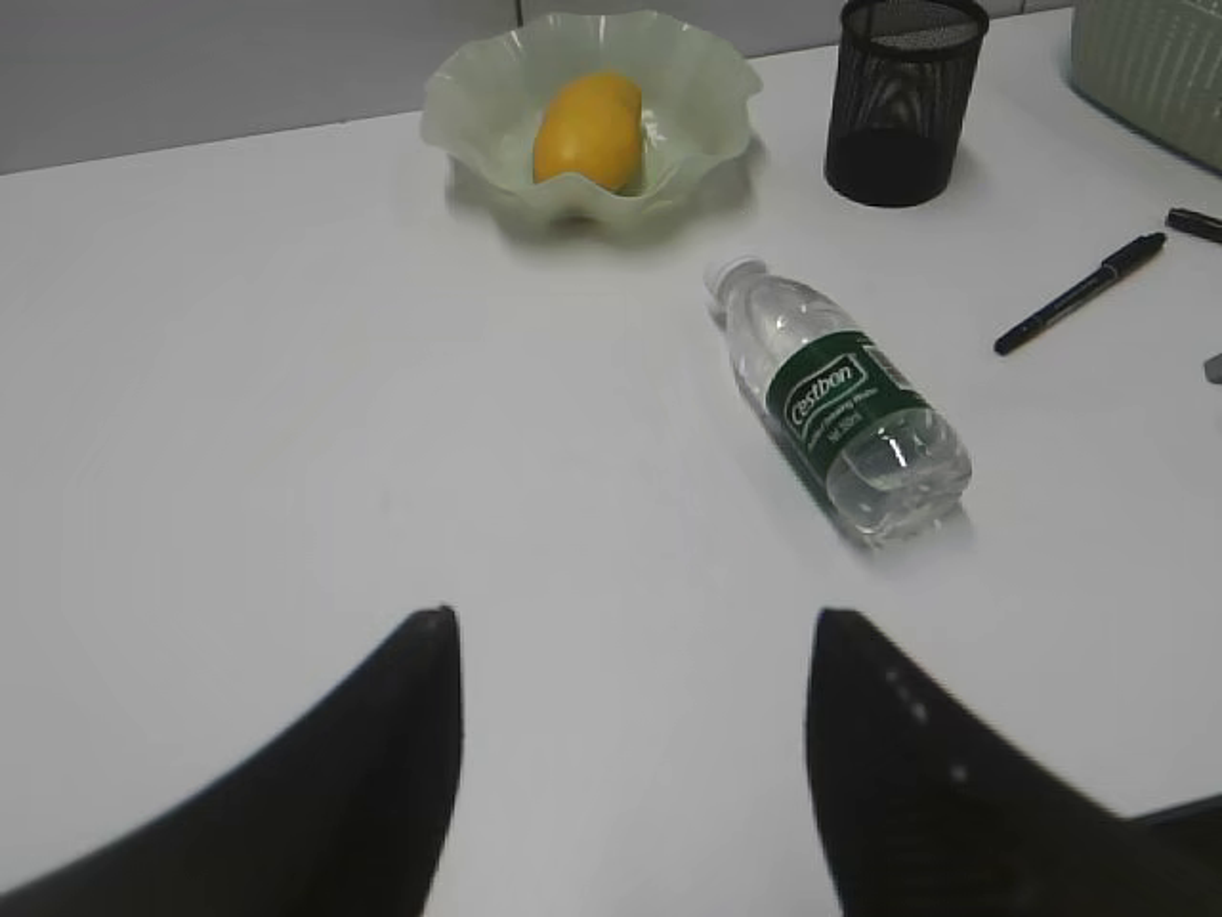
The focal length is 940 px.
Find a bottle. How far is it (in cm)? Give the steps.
Position in the image: (888, 463)
Opposite edges: (778, 428), (879, 350)
Apparent size = √((879 - 778)² + (428 - 350)²) = 128 px
Real size ≈ 5.7 cm
Distance = focal length · real size / apparent size = 940 · 5.7 / 128 = 41.9 cm
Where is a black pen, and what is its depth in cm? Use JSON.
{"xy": [1117, 266], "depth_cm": 52.0}
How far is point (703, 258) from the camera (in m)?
0.559
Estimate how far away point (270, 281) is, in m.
0.564
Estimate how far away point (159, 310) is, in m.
0.552
